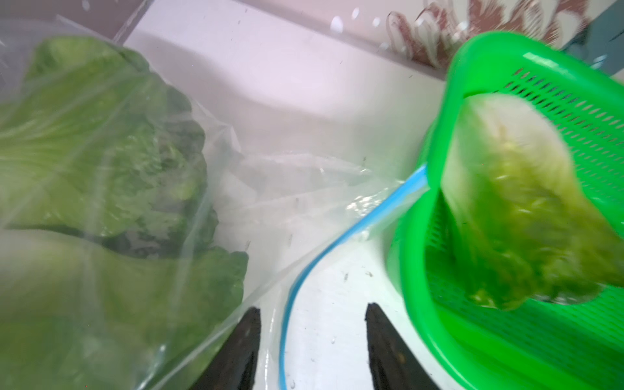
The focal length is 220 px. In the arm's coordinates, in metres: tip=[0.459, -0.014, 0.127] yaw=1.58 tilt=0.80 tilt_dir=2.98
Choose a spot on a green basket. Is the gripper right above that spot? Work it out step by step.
Green basket: pixel (542, 345)
Going straight down, the gripper lands at: (289, 289)
Offset right in the image: about 0.255 m
Offset up in the image: about -0.052 m
Image right, in the arm's axes = (cos(yaw), sin(yaw)) = (cos(1.58), sin(1.58)) = (-0.009, 1.000)
Image up, in the arm's axes = (-sin(yaw), cos(yaw)) = (-1.000, -0.009)
Move = offset right * image right + offset up * image up = 0.255 * (-0.009, 1.000) + (-0.052) * (-1.000, -0.009) = (0.050, 0.255) m
Target = tip + move = (0.459, -0.014) + (0.050, 0.255) = (0.509, 0.241) m
Length of the move = sqrt(0.050^2 + 0.255^2) = 0.260 m
Lined up (within 0.02 m)? 0.260 >= 0.02, so no
